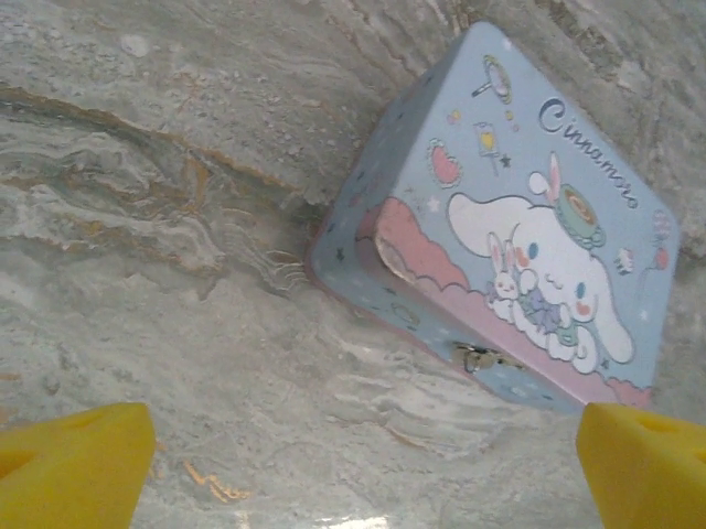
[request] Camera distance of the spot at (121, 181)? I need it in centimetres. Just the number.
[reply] 18.1
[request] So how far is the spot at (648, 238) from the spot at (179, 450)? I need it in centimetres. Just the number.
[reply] 25.3
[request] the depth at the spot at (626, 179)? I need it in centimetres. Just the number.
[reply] 22.6
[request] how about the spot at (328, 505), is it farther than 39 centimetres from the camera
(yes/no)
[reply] No.
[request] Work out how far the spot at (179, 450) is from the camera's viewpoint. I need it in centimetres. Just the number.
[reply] 17.9
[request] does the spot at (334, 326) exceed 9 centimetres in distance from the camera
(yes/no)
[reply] Yes.
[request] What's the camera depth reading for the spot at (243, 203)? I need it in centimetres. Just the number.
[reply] 20.5
